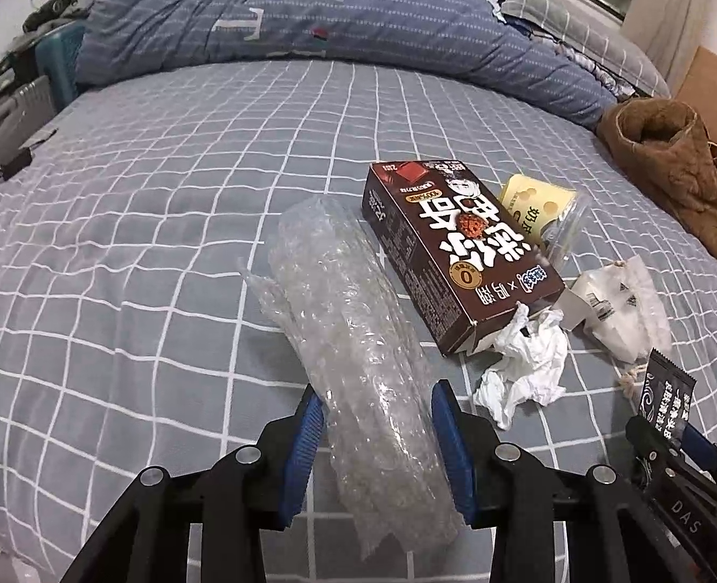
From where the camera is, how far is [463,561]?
0.123 meters

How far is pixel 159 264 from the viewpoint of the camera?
8.64 inches

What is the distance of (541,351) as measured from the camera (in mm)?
173

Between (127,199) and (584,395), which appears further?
(127,199)

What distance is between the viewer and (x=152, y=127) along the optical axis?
38.6 cm

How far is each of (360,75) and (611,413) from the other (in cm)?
71.0

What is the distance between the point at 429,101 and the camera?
1.765 ft

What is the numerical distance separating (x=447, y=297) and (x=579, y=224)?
0.452 ft

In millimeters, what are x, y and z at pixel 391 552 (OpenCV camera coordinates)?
(15, 129, 127)

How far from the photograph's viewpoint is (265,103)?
44.8 cm

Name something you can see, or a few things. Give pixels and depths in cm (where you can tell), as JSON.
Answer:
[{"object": "blue quilt", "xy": [326, 20]}, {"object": "brown fleece garment", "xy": [687, 176]}, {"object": "crumpled white tissue", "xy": [528, 362], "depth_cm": 17.1}, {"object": "brown snack box", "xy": [455, 246], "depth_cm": 20.2}, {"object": "grey checked sheet", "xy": [137, 230], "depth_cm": 24.3}]

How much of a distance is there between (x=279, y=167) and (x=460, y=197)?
18.6cm

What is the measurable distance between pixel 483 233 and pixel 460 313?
6.9 cm

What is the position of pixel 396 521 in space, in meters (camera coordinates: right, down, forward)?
(0.012, 0.076, 0.090)

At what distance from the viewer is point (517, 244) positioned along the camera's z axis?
213 mm

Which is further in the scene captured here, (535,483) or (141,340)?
(141,340)

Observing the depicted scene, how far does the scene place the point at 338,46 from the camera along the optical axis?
0.609 m

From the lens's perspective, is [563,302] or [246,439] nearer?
[246,439]
